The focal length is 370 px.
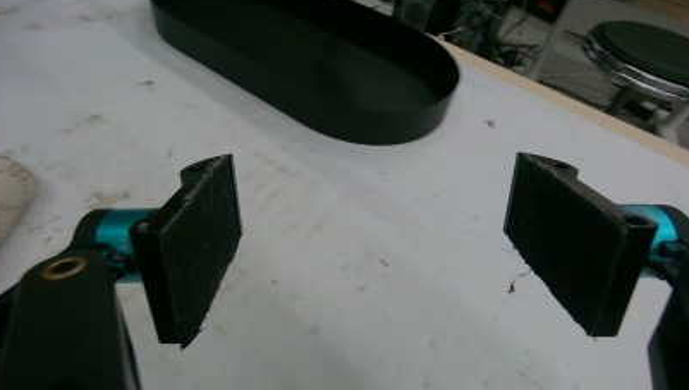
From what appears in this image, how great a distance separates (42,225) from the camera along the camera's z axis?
0.618 ft

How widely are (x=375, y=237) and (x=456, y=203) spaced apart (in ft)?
0.22

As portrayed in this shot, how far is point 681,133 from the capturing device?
163.9 centimetres

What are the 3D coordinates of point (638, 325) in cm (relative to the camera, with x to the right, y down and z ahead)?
(16.1, 7.2, 20.4)

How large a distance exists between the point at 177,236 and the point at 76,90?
10.14 inches

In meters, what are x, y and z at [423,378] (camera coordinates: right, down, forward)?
(0.036, 0.083, 0.167)

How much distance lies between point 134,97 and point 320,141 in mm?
138

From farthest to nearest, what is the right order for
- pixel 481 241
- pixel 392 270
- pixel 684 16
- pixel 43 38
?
pixel 684 16 → pixel 43 38 → pixel 481 241 → pixel 392 270

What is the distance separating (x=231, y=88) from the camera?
0.29 metres

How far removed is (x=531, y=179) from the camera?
102 mm

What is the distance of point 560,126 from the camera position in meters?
0.33

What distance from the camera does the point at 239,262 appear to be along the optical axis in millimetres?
192

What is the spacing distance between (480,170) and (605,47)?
2.687ft

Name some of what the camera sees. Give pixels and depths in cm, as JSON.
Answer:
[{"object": "tray", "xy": [315, 73], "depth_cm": 32.6}, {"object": "pouch", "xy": [0, 205], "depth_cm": 17.1}]

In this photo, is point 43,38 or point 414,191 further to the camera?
point 43,38

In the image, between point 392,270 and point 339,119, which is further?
point 339,119

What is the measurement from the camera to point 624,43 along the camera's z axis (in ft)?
2.75

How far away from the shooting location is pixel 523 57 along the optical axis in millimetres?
1853
